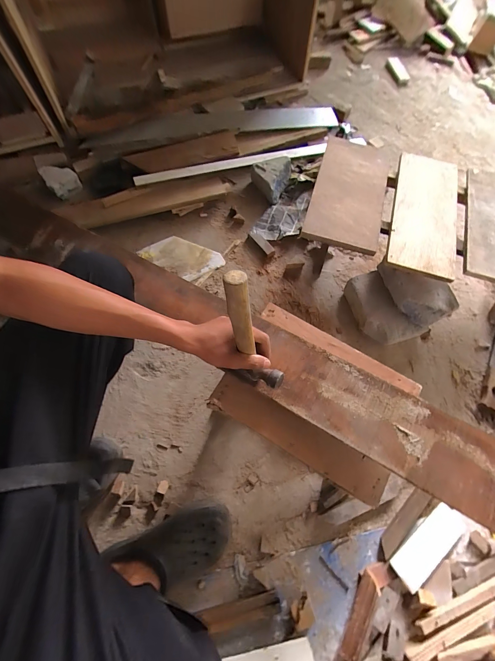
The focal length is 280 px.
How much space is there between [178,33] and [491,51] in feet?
5.16

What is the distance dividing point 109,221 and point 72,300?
61.2cm

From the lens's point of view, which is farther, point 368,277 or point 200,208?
point 200,208

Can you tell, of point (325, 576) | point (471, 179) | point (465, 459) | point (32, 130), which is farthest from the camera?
point (32, 130)

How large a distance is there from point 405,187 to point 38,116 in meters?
1.05

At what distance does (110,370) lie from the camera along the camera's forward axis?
1.643 ft

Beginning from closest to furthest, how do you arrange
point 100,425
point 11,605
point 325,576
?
point 11,605 < point 325,576 < point 100,425

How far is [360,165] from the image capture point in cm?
76.8

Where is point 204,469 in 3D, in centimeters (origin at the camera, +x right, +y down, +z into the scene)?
(-9.8, 32.0, 65.6)

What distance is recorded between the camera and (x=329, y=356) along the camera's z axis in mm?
495

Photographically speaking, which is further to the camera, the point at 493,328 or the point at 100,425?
the point at 493,328

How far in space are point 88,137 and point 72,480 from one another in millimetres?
968

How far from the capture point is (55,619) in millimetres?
301

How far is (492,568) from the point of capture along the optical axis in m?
0.58

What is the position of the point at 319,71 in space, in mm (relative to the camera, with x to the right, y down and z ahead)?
(350, -1256, 1384)

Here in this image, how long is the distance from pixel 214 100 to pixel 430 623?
59.68 inches

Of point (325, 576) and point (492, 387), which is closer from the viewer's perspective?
point (325, 576)

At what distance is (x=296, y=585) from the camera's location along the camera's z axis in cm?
57.2

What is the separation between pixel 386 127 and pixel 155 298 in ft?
4.14

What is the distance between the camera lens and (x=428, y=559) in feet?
1.89

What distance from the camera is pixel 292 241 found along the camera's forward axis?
0.89 meters

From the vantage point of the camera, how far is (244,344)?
0.41 meters

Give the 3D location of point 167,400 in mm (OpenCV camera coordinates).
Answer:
(-199, 174, 709)
